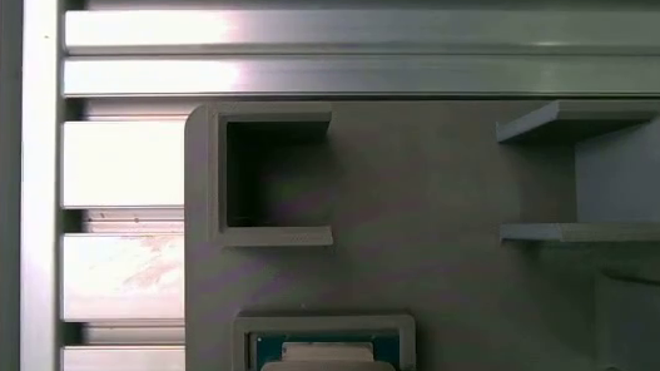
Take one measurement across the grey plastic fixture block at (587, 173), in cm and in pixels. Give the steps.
Real span ~ 3.8 cm
Endpoints: (587, 100), (587, 241)
Span in pixels = 241 - 100 = 141 px
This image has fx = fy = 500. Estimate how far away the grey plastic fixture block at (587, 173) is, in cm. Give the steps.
Depth = focal length * real span / span in pixels = 500 * 3.8 / 141 = 13.5 cm
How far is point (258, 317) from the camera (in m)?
0.158
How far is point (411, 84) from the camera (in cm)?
17.8
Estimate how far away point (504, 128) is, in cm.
16.7
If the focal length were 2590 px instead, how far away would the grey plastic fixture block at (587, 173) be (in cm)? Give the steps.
Depth = focal length * real span / span in pixels = 2590 * 3.8 / 141 = 69.8 cm
